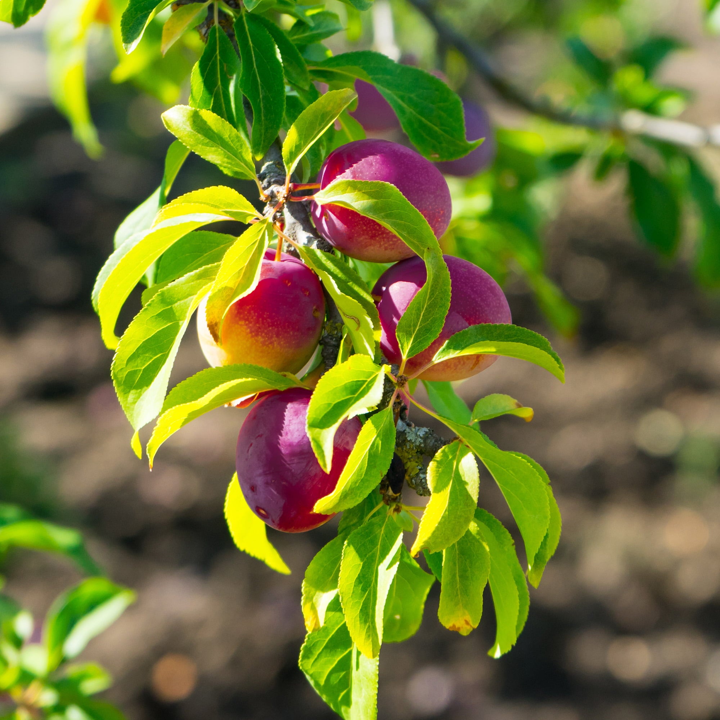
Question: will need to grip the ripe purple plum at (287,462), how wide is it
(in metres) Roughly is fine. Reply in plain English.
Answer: The true width of the ripe purple plum at (287,462) is 0.04 metres.

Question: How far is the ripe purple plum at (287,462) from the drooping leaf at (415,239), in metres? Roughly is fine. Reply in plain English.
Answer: The ripe purple plum at (287,462) and the drooping leaf at (415,239) are 0.09 metres apart.

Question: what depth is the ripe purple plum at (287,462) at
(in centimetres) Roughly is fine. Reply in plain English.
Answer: From the lens, the ripe purple plum at (287,462) is about 36 centimetres away.

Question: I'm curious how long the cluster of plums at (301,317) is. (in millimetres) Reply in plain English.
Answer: The longest measurement of the cluster of plums at (301,317) is around 134 millimetres.

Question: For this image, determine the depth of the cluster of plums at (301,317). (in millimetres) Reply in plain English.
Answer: In this image, the depth of the cluster of plums at (301,317) is roughly 371 millimetres.

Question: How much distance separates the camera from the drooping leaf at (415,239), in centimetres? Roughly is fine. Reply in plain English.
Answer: From where the picture was taken, the drooping leaf at (415,239) is about 34 centimetres away.

